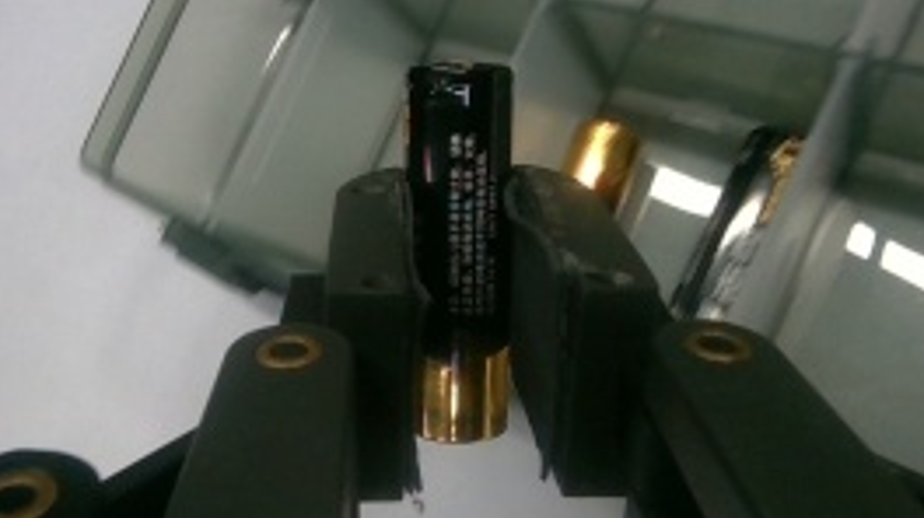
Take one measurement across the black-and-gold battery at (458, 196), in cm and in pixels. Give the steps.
True size ≈ 4.8 cm
Edge pixels: (458, 64), (458, 439)
Size in pixels = 439 − 64 = 375 px
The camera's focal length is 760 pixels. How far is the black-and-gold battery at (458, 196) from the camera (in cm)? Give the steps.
Distance from the camera = focal length × true size ÷ size in pixels = 760 × 4.8 ÷ 375 = 9.7 cm
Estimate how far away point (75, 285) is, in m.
0.23
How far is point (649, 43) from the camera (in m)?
0.13
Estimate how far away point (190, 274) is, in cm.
21.2
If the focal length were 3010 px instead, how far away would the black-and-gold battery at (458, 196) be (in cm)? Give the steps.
Distance from the camera = focal length × true size ÷ size in pixels = 3010 × 4.8 ÷ 375 = 38.5 cm
